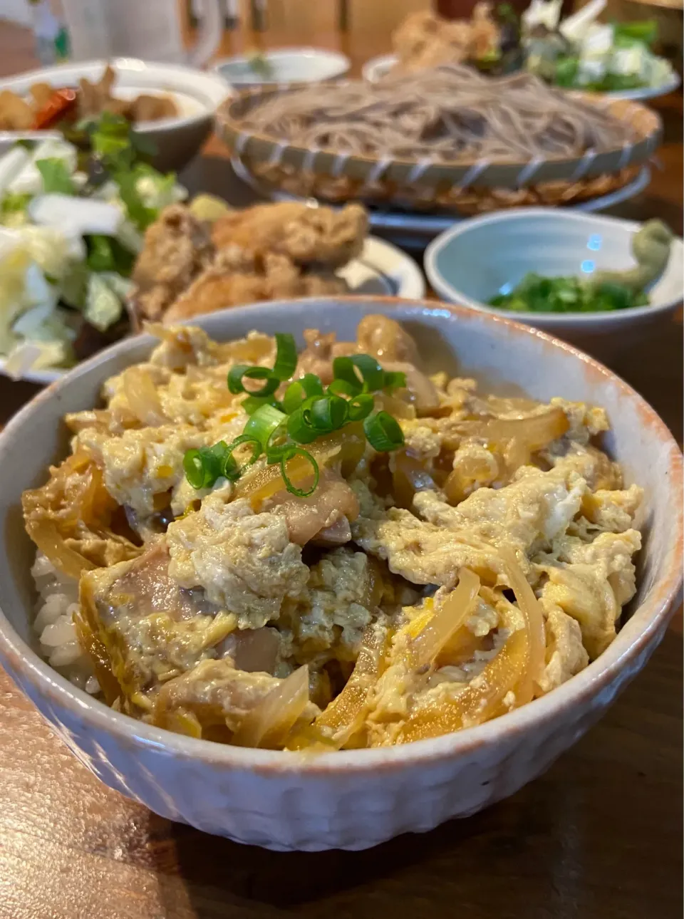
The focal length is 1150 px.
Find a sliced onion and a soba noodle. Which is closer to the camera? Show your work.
Sliced onion: at (531, 626), depth ~ 24.3 cm
Soba noodle: at (440, 117), depth ~ 56.3 cm
Depths: 24.3 < 56.3
Closer to the camera: sliced onion
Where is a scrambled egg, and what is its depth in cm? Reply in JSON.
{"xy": [336, 555], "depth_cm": 25.8}
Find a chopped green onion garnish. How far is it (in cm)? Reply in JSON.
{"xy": [299, 415], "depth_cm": 26.4}
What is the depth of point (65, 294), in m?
0.425
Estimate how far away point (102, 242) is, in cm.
43.6
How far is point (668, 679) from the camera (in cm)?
29.5
